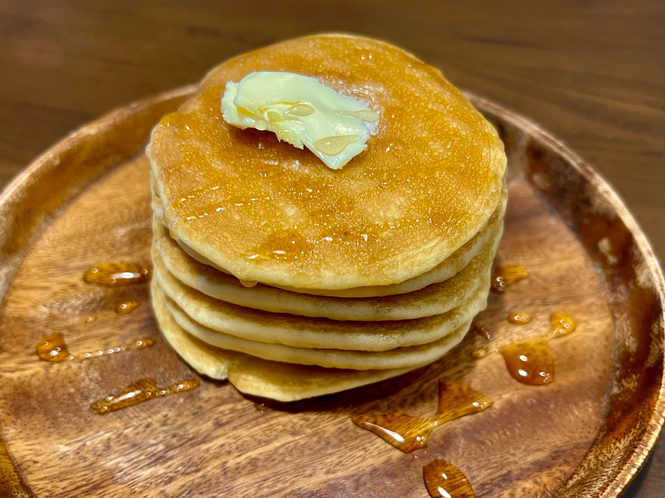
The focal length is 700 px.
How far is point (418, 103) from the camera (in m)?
0.246
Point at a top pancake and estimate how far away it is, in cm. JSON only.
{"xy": [321, 202], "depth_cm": 21.8}
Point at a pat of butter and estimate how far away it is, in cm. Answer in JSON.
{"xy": [301, 113], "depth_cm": 22.7}
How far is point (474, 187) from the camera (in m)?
0.224
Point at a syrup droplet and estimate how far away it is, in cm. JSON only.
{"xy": [419, 426], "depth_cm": 23.1}
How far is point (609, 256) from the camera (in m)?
0.275
